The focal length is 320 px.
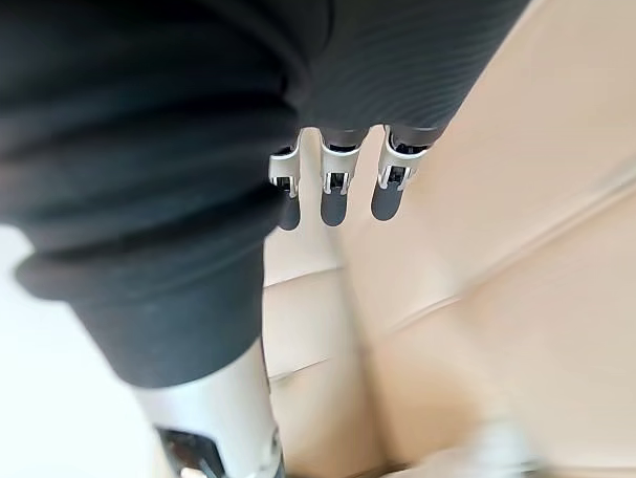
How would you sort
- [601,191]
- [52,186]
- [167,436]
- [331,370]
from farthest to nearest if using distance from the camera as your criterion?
1. [331,370]
2. [601,191]
3. [167,436]
4. [52,186]

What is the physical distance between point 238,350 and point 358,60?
0.07m

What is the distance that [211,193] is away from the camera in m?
0.06

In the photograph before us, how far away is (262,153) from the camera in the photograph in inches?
2.39

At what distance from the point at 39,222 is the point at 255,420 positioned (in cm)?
6.5

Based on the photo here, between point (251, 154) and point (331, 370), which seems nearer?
point (251, 154)

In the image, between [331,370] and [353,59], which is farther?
[331,370]

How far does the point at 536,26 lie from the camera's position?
0.934 ft

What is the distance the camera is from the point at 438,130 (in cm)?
11.2

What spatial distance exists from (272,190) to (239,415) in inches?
2.17

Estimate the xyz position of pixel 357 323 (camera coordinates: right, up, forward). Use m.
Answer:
(0.103, -0.218, 0.808)

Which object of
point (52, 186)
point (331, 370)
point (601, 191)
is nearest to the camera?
point (52, 186)

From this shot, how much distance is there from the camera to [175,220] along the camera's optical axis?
54 mm

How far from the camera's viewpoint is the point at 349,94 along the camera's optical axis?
72 millimetres

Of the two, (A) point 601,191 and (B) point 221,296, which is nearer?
(B) point 221,296

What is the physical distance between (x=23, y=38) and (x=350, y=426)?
84.3 centimetres

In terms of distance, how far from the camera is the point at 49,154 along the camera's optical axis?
0.145ft

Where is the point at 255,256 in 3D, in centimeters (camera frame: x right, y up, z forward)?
(-1.3, -0.4, 6.6)

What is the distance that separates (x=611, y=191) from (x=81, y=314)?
1.032ft

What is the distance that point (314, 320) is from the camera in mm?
820

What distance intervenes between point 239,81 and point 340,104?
30 millimetres

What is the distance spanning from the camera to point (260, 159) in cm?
6.1

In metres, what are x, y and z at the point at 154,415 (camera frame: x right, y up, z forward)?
(-0.037, -0.040, 0.070)
